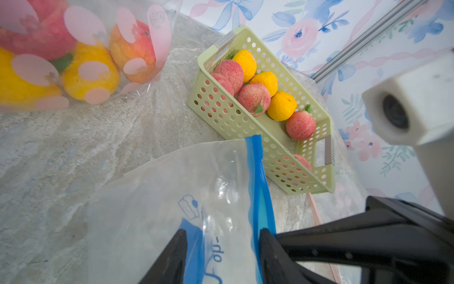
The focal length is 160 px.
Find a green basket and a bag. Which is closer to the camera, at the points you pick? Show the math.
Green basket: at (210, 101), depth ≈ 24.6 cm
Bag: at (82, 50), depth ≈ 13.0 cm
Comparison: 13.0 < 24.6
Closer: bag
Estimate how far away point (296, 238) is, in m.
0.092
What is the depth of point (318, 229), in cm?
9.4
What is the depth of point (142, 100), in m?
0.237
